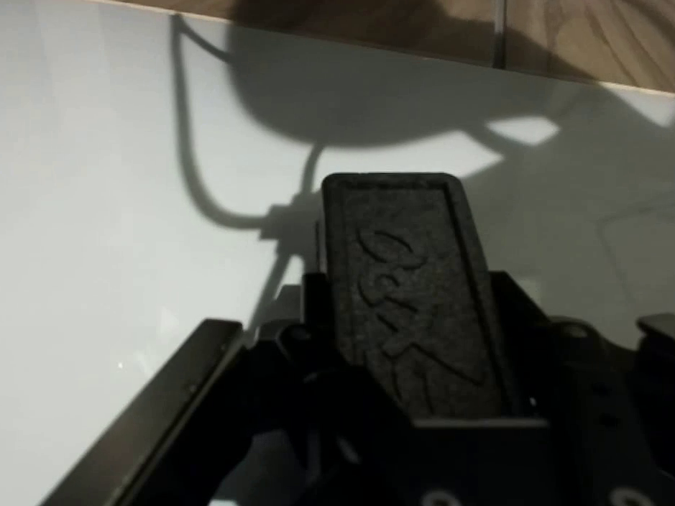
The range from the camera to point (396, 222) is seventeen centimetres.
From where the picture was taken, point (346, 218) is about seventeen centimetres away.
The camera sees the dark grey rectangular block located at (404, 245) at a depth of sixteen centimetres.
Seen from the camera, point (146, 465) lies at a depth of eight centimetres.
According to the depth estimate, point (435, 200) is eighteen centimetres from the camera.
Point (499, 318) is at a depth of fifteen centimetres.
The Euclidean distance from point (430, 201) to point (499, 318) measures four centimetres.
